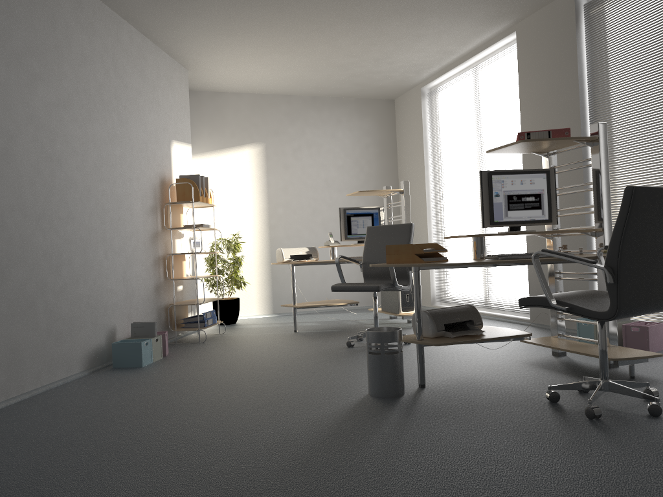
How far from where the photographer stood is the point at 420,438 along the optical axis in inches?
97.6

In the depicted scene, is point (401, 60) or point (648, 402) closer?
point (648, 402)

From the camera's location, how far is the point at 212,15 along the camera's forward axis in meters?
5.14

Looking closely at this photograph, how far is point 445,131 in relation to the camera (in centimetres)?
718

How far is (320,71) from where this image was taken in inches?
271

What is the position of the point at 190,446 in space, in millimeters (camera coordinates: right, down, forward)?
(-619, 869, 2513)

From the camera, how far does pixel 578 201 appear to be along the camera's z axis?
5.00 meters

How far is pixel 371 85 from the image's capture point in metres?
7.58

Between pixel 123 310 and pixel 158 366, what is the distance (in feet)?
2.40

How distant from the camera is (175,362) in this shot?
4571 mm

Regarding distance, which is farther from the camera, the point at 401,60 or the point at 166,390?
the point at 401,60

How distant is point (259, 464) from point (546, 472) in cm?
107

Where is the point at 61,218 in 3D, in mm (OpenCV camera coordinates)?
(-1916, -214, 4079)

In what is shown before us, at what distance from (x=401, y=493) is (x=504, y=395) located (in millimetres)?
1383

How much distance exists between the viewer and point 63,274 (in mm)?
4062

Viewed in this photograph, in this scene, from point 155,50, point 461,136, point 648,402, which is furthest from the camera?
point 461,136

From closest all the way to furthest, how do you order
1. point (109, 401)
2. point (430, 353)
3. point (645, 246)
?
1. point (645, 246)
2. point (109, 401)
3. point (430, 353)

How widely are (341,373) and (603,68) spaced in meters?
3.32

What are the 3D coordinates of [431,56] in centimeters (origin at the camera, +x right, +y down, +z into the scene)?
(114, -219, 654)

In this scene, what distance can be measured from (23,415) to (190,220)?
11.5 feet

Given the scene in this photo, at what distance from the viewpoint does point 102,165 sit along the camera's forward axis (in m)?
4.66

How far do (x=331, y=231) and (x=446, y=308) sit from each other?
4.44 meters

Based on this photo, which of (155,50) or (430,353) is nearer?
(430,353)
